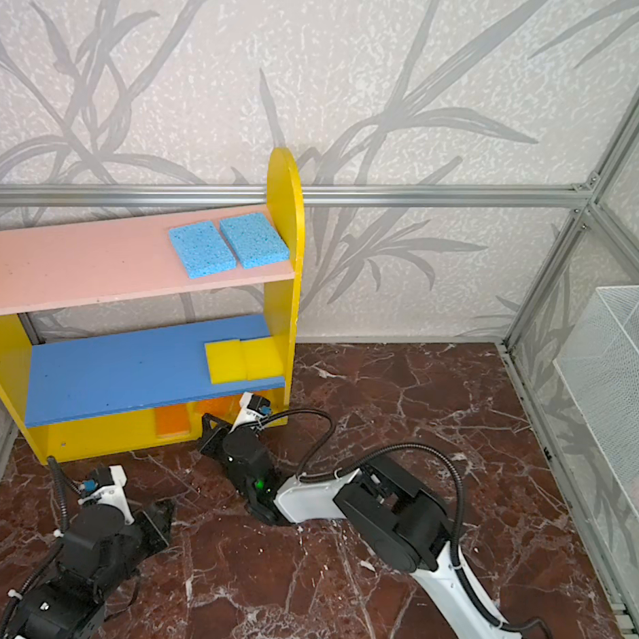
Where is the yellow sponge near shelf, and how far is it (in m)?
(264, 359), 0.974 m
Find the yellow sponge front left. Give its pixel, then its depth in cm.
(228, 364), 96.7 cm
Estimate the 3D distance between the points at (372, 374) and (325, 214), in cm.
38.0
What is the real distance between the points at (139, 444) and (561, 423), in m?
0.923
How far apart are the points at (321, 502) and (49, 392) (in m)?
0.578
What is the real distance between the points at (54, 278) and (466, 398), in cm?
89.3
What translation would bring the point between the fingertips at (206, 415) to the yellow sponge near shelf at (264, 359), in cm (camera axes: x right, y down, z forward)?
11.4, -10.8, -1.9
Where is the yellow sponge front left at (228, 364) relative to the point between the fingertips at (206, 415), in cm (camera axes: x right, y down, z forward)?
4.4, -10.0, -2.7
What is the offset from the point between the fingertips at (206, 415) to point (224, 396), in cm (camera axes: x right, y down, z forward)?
3.8, -3.7, -2.7
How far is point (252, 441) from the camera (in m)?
0.801
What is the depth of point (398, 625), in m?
0.825
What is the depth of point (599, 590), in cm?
86.3
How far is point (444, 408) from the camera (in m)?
1.114
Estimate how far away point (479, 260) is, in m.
1.115
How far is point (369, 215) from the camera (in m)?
1.026
